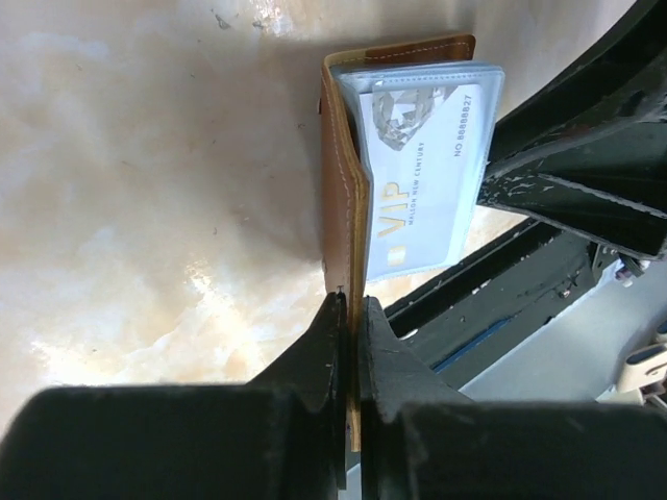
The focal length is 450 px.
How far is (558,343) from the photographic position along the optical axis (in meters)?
0.465

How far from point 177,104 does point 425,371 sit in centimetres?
11.4

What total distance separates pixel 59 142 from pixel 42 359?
0.087m

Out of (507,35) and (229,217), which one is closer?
(229,217)

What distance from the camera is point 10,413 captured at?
0.584ft

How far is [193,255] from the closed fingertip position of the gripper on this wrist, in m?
0.071

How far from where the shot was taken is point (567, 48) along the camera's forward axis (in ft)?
0.739

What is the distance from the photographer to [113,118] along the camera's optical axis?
0.453 ft

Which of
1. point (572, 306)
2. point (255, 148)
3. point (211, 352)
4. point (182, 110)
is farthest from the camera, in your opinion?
point (572, 306)

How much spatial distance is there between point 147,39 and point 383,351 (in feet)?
0.362

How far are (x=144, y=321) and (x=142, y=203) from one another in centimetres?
5.5

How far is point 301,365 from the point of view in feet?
0.287

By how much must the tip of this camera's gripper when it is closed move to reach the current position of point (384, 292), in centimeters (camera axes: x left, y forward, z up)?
(-2.3, 11.0, -0.5)

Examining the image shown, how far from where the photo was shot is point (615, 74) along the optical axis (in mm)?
158

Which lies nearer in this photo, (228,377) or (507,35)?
(507,35)

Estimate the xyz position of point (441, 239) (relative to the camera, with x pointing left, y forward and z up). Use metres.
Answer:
(-0.049, 0.202, 0.005)

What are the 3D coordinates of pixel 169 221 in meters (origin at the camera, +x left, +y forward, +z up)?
(0.060, 0.167, 0.010)

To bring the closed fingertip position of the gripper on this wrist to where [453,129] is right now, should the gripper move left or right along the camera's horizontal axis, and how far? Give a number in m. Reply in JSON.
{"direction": "right", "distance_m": 0.039}

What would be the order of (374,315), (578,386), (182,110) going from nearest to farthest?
(374,315), (182,110), (578,386)

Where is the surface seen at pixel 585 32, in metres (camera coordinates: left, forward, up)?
(-0.130, 0.225, 0.112)

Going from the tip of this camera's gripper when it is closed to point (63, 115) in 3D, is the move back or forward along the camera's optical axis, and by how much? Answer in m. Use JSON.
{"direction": "back", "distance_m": 0.018}

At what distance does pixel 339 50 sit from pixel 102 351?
14.9 cm

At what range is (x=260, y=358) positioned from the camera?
0.238 m

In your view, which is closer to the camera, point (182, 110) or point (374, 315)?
point (374, 315)

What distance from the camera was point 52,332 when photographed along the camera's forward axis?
168mm

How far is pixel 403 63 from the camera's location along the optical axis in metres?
0.178

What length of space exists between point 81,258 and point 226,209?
0.172 feet
